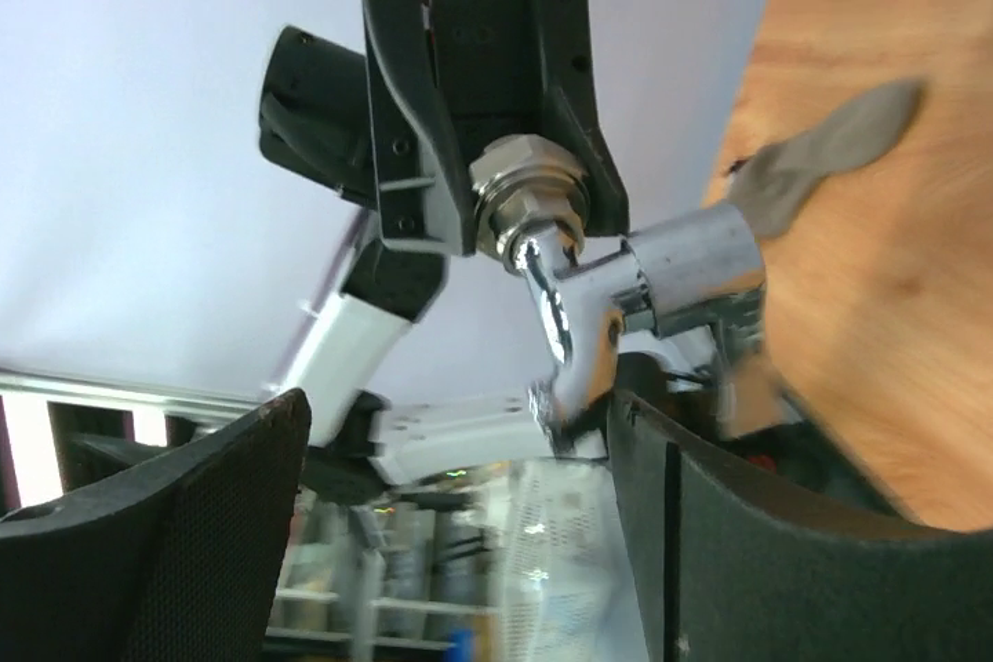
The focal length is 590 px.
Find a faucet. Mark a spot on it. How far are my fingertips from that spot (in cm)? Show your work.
Where the fingertips would meet: pixel (460, 405), depth ≈ 14.9 cm
Faucet: pixel (677, 283), depth ≈ 14.5 cm
Ahead = object depth − fingertip depth = 14.5 − 14.9 = -0.4 cm
Right of the fingertips ≈ 5.3 cm
Down from the fingertips ≈ -3.0 cm
Total distance = √(ahead² + right² + down²) = √((-0.4)² + 5.3² + (-3.0)²) = 6.1 cm
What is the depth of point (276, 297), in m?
0.777
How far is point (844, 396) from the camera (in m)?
0.413
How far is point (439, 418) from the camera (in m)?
0.512
